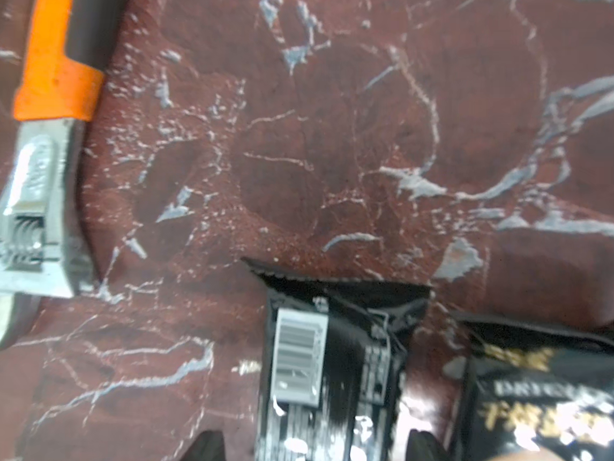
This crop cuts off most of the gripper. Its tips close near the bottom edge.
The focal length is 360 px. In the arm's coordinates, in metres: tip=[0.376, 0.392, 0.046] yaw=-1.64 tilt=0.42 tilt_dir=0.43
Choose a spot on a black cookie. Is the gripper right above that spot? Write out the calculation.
Black cookie: pixel (325, 400)
Where the gripper would land: (325, 417)
Offset right in the image ~ 0.000 m
Offset up in the image ~ 0.006 m
Image right, in the arm's axes = (cos(yaw), sin(yaw)) = (cos(-1.64), sin(-1.64)) = (-0.069, -0.998)
Image up, in the arm's axes = (-sin(yaw), cos(yaw)) = (0.998, -0.069)
Move = offset right * image right + offset up * image up = 0.000 * (-0.069, -0.998) + 0.006 * (0.998, -0.069) = (0.006, 0.000) m
Goal = tip + move = (0.376, 0.392) + (0.006, 0.000) = (0.382, 0.392) m
Length of the move = sqrt(0.006**2 + 0.000**2) = 0.006 m
Lined up (within 0.02 m)? 0.006 < 0.02, so yes
